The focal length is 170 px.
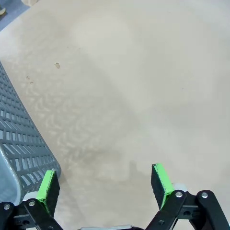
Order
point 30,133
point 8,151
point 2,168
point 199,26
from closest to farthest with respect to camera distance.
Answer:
point 8,151 < point 30,133 < point 2,168 < point 199,26

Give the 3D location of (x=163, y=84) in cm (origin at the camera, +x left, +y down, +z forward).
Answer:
(-7.5, -4.7, 25.8)

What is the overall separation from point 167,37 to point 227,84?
0.436 ft

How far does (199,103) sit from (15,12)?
1965 mm

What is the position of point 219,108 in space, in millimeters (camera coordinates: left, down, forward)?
(-170, -10, 246)

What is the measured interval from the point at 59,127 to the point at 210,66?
0.269 m

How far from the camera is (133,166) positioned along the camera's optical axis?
241 millimetres

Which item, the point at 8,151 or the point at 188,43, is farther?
the point at 188,43

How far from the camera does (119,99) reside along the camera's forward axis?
0.846ft

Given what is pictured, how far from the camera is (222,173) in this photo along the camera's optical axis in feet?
0.753

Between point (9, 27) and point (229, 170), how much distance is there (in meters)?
0.515

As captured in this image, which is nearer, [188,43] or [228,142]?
[228,142]

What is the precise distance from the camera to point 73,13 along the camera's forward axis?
0.292 metres

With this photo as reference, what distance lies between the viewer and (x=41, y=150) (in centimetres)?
22.0

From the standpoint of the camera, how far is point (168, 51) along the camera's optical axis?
0.266m

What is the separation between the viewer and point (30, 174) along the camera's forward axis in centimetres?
15.0

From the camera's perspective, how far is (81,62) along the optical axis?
0.893 ft

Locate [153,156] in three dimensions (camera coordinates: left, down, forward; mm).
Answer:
(-55, 59, 242)

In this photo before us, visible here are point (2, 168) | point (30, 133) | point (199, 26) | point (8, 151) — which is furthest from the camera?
point (199, 26)

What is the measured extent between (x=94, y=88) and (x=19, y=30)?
0.222m

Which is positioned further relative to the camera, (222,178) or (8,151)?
(222,178)

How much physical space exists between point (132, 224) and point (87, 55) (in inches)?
10.95

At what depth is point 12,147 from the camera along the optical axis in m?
0.149
